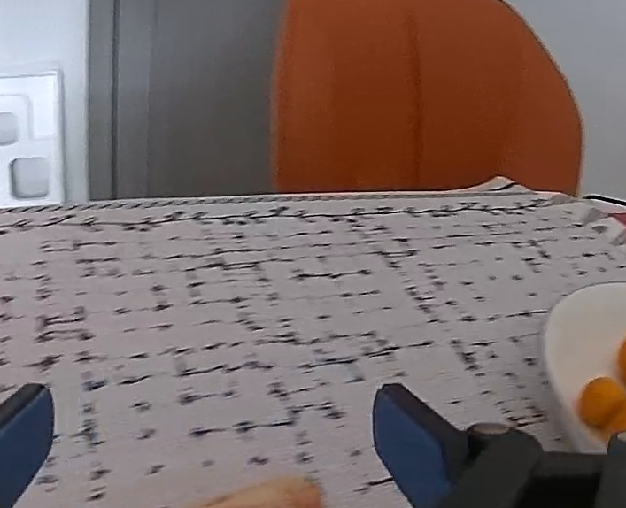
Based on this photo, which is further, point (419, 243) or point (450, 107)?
point (450, 107)

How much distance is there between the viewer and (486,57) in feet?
2.76

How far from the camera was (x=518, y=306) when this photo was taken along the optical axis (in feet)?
1.34

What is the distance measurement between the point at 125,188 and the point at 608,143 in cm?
119.2

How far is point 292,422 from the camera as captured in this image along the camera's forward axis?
29.1 cm

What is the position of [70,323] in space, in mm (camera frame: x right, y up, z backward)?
(-128, -38, -334)

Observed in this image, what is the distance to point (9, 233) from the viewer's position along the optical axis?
408mm

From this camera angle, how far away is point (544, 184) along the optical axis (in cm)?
85.1

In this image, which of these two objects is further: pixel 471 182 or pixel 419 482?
pixel 471 182

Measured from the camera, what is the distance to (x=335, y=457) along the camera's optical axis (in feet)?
0.91

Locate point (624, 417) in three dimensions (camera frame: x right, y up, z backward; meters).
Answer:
(0.149, -0.076, -0.281)

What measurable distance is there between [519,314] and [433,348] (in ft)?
0.26

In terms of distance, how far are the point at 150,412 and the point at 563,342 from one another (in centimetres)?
21.0

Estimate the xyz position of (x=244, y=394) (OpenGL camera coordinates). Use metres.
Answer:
(-0.031, -0.065, -0.302)

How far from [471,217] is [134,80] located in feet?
4.15

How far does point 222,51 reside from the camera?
1.62 m

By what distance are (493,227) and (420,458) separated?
418 millimetres

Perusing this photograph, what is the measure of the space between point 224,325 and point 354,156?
439 millimetres

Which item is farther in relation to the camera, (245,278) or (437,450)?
(245,278)

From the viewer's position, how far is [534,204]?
0.56m

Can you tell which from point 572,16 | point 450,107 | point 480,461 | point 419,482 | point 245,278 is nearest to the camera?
point 480,461

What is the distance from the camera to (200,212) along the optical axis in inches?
18.49

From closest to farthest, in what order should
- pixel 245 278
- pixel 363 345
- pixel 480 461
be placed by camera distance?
pixel 480 461, pixel 363 345, pixel 245 278
